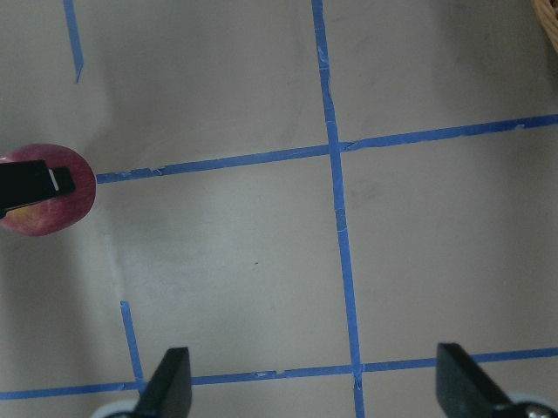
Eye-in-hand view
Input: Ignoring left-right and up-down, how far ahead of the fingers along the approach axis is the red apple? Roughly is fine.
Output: 17 centimetres
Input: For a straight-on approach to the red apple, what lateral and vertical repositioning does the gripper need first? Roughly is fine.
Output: left by 20 centimetres; up by 3 centimetres
